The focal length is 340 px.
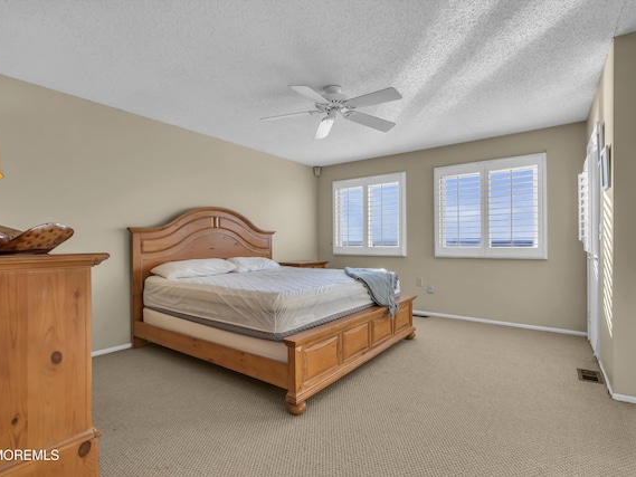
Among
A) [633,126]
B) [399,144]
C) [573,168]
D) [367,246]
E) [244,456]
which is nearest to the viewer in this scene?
[244,456]

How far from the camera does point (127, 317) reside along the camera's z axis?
11.5 ft

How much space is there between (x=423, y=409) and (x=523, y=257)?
288cm

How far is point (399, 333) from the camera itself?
3.58 m

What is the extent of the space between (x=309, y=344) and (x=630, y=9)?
9.29 feet

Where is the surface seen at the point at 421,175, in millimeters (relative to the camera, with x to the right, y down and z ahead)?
(1515, -917, 5090)

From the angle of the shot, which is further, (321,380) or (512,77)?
(512,77)

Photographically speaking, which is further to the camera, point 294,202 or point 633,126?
point 294,202

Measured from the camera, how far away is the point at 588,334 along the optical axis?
386 cm

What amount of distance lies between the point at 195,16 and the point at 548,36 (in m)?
2.28

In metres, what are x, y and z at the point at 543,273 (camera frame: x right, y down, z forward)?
(2.71, 0.42, 4.24)

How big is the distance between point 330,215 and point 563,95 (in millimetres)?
3611

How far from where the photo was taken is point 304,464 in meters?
1.72

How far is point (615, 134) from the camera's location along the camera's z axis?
2438mm

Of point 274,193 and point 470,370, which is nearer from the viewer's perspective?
point 470,370

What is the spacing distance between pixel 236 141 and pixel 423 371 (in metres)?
3.54

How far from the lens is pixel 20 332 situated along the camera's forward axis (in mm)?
946

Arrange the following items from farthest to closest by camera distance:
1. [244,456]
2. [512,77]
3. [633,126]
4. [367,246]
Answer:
[367,246] → [512,77] → [633,126] → [244,456]

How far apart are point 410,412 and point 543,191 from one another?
333cm

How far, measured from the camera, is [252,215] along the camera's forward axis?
499 centimetres

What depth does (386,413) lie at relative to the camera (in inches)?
87.2

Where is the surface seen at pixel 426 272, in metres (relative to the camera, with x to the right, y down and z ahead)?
(1.58, 0.49, 5.08)

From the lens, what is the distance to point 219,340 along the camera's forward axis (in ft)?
8.95
